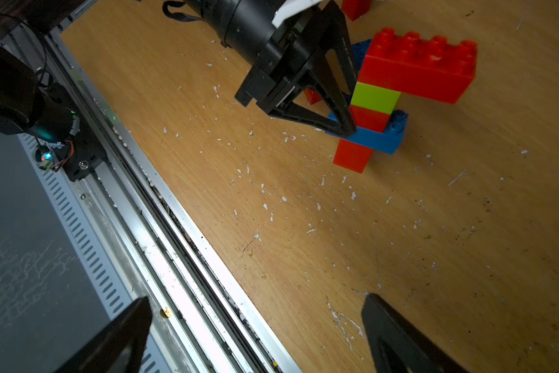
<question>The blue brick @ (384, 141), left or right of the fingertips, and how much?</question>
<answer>right: 4.8in</answer>
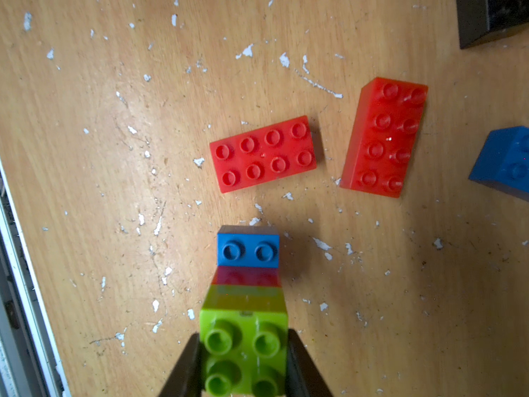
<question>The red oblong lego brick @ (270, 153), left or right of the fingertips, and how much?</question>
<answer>right: 0.8in</answer>
